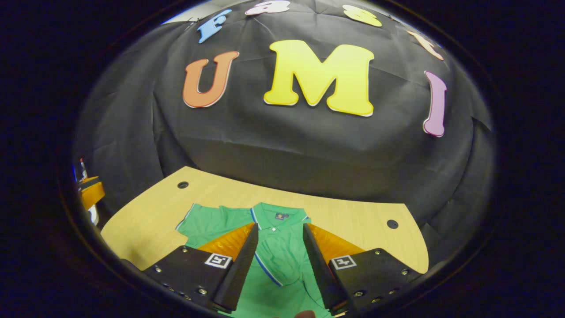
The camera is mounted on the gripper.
Prompt: Distance of point <311, 232> relative to point <241, 115>, in inches?
Response: 18.4 in

Prompt: Tell me how far into the scene point <176, 157> sits, measured from the camera. Answer in inches.
Response: 23.6 in

Prompt: Tell me how far into the scene point <319, 199> sits, measured from the camera. Answer in inches.
Response: 19.8 in

Prompt: Is point <311, 232> at a shallower depth than point <351, 185>? True or false?
Response: True

Prompt: Which is the more faraway one, point <389, 102> or point <388, 210>?
Response: Point <388, 210>

Prompt: Range to point <241, 115>, in inches?
Response: 18.2 in

